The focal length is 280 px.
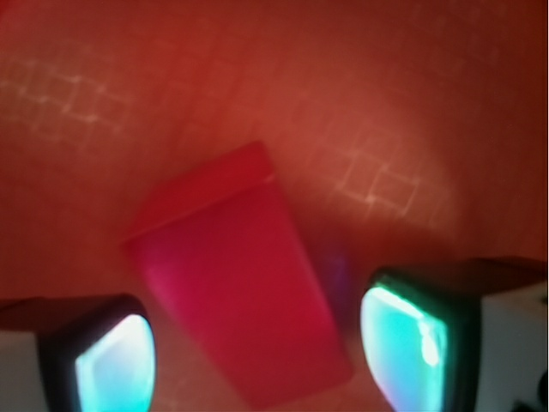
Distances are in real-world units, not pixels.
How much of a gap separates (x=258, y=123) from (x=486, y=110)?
0.062 m

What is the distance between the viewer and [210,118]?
0.074 m

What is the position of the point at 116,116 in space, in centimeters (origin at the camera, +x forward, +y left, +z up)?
(7.4, 3.9, 2.5)

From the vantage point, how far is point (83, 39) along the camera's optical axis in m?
0.072

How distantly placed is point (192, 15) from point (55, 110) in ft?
0.151

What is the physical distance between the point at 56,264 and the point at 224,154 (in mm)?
59

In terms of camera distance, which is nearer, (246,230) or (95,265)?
(246,230)

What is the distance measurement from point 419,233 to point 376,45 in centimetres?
5.1

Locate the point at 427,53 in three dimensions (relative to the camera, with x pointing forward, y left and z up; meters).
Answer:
(0.070, -0.044, 0.041)

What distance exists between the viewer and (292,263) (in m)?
0.058

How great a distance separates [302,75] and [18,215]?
0.090m

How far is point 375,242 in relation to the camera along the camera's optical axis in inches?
3.00

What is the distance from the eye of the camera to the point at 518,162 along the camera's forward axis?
0.072 meters

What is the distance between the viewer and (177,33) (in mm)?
72

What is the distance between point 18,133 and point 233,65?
2.56 inches

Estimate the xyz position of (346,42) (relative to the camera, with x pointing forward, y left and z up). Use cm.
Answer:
(7.1, -2.2, 4.3)

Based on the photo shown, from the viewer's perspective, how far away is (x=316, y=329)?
0.062 meters

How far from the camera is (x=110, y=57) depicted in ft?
0.239

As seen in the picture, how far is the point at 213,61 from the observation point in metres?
0.072
